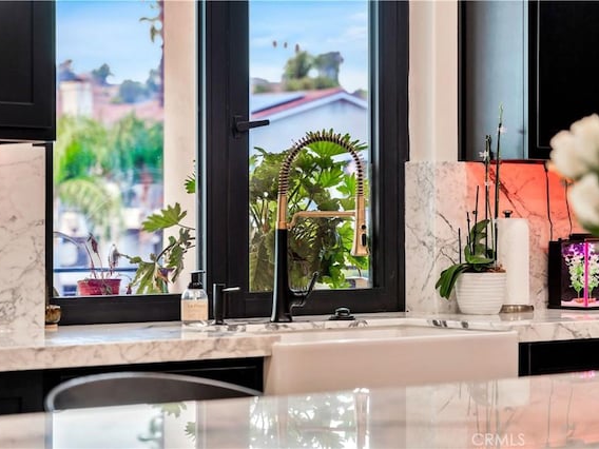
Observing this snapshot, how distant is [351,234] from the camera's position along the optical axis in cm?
360

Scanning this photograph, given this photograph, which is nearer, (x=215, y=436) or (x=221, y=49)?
(x=215, y=436)

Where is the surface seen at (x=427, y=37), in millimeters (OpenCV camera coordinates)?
(483, -705, 3597)

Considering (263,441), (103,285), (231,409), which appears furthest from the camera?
(103,285)

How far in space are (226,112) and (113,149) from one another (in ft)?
1.93

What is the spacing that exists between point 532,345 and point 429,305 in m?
0.58

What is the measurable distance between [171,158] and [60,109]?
0.46m

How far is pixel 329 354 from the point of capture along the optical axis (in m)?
2.73

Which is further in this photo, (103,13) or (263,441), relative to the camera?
(103,13)

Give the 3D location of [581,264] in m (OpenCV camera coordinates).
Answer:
(1.04, 0.15, 3.51)

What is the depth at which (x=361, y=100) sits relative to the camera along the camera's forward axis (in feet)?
12.0

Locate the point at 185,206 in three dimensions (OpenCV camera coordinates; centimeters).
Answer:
(-44, -7, 365)

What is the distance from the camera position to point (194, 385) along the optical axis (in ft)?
5.49

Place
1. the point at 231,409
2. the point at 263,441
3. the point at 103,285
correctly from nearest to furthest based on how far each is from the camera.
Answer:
the point at 263,441
the point at 231,409
the point at 103,285

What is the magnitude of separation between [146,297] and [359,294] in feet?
2.62

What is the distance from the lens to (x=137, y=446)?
128 centimetres

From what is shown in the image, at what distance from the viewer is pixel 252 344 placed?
2682 millimetres

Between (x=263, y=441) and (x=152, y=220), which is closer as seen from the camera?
(x=263, y=441)

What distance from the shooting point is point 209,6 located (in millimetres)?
3320

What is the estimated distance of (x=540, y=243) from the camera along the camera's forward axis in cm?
371

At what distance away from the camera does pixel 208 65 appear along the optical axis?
3314 millimetres

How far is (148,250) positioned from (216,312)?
22.4 inches

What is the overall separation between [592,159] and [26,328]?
2230mm
